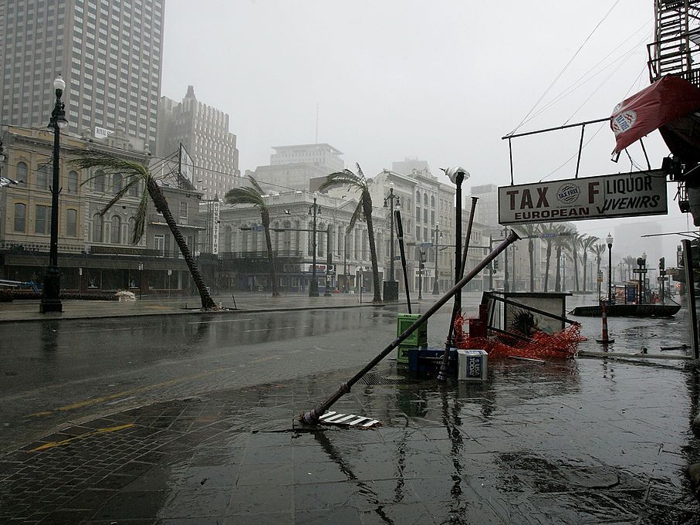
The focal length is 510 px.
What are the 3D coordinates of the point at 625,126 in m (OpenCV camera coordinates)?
(3.92, -1.94, 7.27)

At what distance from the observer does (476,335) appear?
34.3ft

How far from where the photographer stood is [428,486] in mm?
3690

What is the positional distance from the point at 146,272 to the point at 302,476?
48845mm

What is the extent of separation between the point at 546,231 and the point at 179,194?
51.6m

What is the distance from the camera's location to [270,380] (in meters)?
7.91

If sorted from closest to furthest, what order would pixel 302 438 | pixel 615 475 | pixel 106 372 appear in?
pixel 615 475 → pixel 302 438 → pixel 106 372

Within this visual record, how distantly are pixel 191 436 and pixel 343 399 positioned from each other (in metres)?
2.10

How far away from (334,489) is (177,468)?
52.7 inches

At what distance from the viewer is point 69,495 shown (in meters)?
3.57

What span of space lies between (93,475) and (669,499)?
4213 millimetres

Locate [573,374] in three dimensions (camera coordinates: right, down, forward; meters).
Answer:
(3.67, 1.84, 8.39)

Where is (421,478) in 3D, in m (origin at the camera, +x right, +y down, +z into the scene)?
(0.54, 1.62, 3.83)

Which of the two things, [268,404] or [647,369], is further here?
[647,369]

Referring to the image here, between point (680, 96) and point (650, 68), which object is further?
point (650, 68)

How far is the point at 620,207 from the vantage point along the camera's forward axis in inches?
320

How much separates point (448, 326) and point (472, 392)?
1170cm

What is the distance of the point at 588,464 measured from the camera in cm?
416

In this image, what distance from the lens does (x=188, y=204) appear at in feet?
183

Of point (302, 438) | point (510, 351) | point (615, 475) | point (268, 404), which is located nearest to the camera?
point (615, 475)

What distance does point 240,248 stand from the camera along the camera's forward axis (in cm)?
7246

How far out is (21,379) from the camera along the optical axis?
777 cm

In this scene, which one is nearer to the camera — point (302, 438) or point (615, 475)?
point (615, 475)
